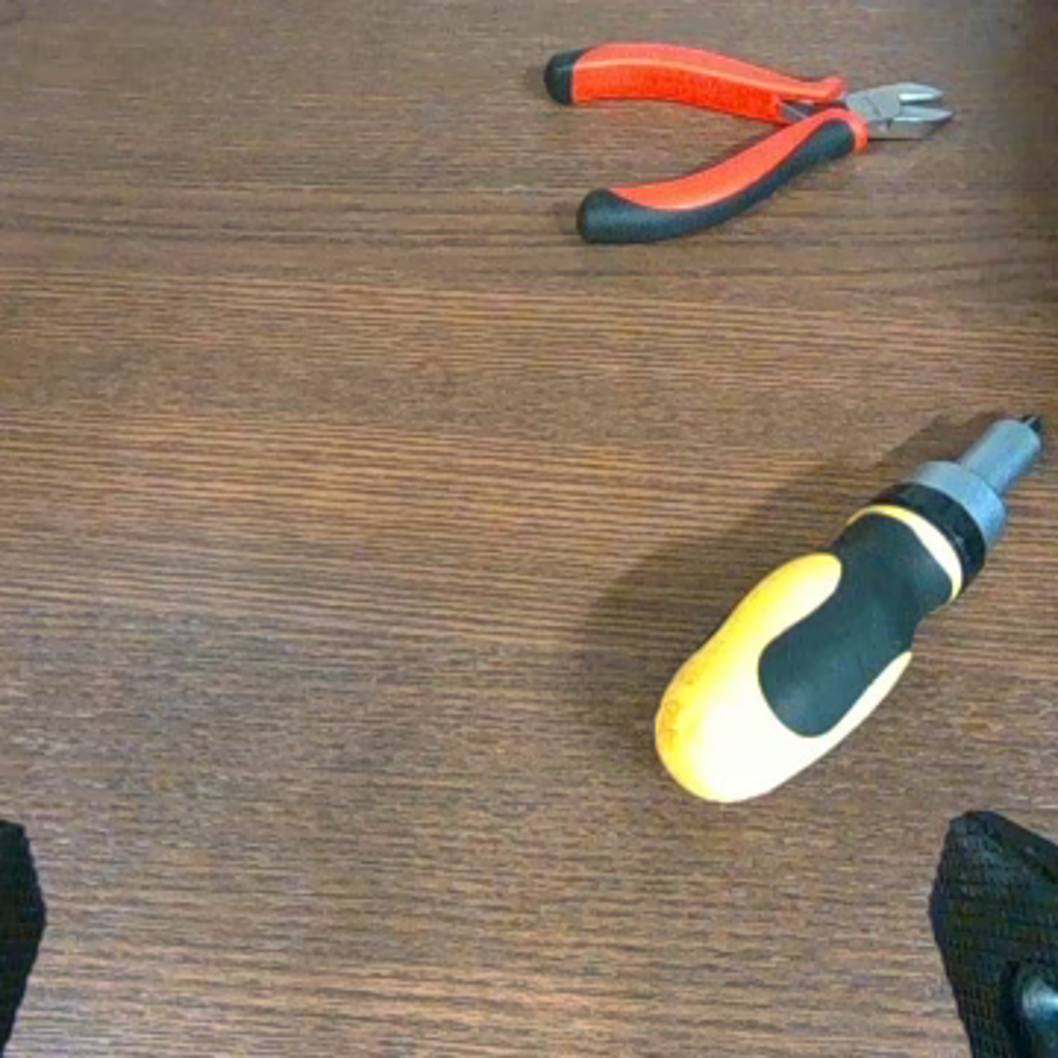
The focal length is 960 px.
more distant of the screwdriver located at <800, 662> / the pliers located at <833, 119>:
the pliers
